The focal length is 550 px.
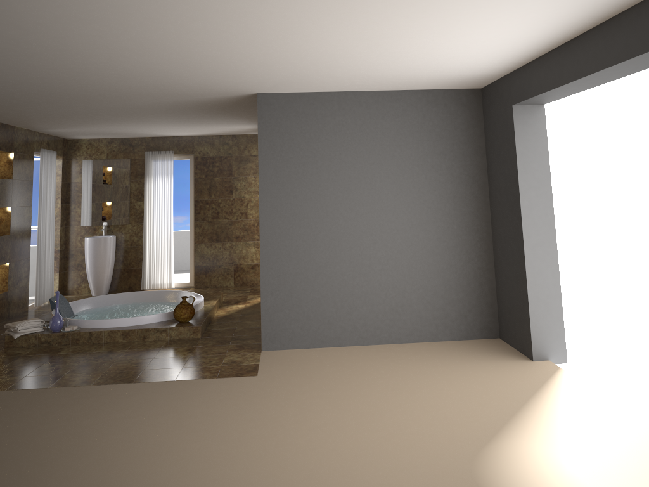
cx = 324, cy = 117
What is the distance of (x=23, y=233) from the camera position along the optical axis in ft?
24.6

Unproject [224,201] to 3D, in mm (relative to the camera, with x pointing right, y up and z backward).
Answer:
(-1676, -1409, -9139)

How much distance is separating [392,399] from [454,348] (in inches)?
55.3

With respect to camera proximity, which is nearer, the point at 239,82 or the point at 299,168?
the point at 239,82

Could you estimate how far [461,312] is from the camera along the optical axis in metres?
5.40

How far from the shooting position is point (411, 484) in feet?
9.11

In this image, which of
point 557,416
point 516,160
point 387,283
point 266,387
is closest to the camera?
point 557,416

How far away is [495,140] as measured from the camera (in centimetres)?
538

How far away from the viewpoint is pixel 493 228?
548 cm

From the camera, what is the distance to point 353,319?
209 inches

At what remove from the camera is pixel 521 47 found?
13.4ft

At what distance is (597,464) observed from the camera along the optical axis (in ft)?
9.55

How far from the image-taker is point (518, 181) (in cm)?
486

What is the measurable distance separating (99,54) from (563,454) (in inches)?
150

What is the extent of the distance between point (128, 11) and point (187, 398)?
2.87 m

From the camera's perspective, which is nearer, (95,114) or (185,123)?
(95,114)

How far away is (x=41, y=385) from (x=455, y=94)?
4565 mm

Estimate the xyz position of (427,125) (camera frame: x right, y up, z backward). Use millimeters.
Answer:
(1059, -80, -5635)

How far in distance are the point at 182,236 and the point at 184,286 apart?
2.59m

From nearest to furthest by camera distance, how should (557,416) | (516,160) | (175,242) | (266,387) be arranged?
(557,416) < (266,387) < (516,160) < (175,242)

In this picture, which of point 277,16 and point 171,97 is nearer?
point 277,16

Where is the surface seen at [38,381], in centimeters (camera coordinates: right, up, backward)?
(-238, -220, -457)

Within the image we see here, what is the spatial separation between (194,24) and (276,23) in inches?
19.3
